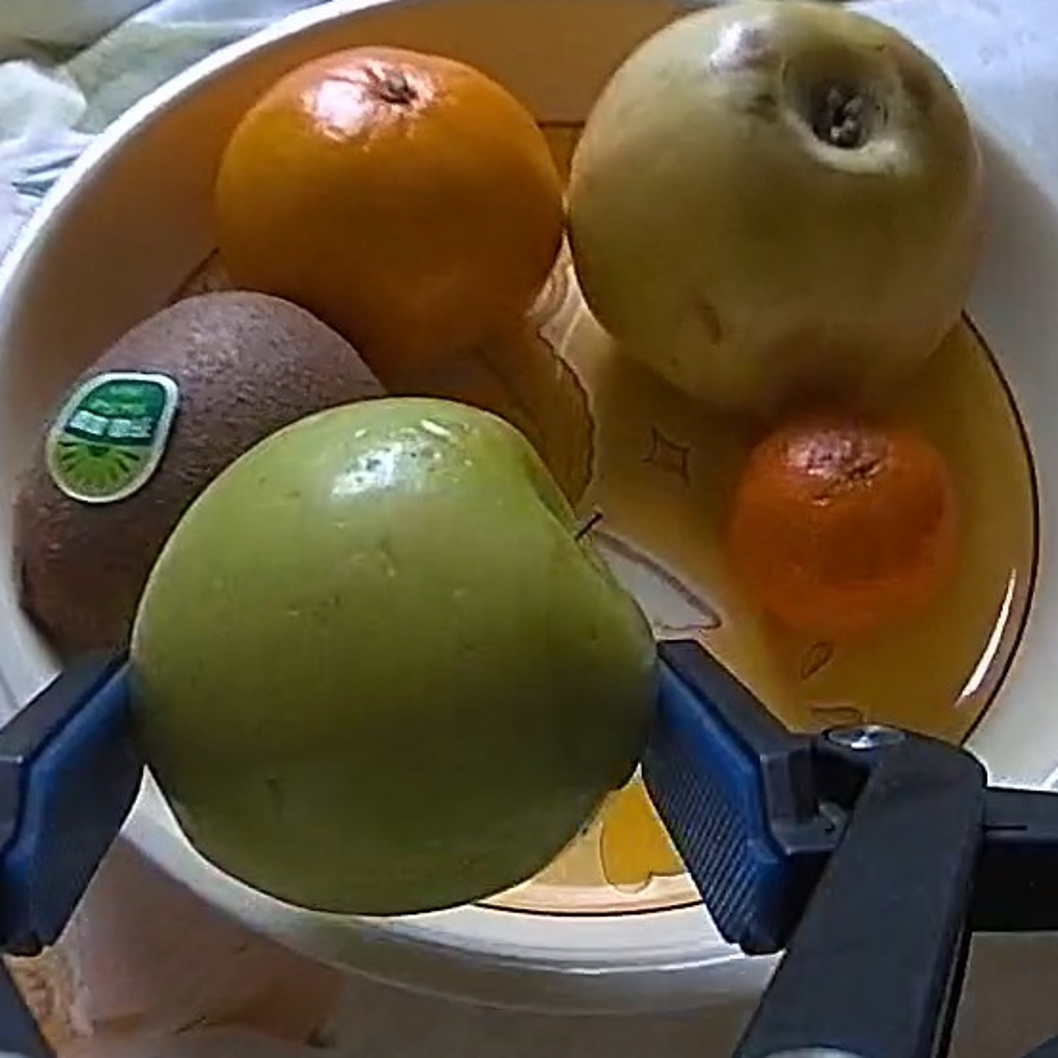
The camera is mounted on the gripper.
The photo shows the green apple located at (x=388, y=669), relative to the fruit bowl located at (x=1036, y=659), on the left.
toward the fruit bowl located at (x=1036, y=659), the camera-relative depth direction for the green apple: farther
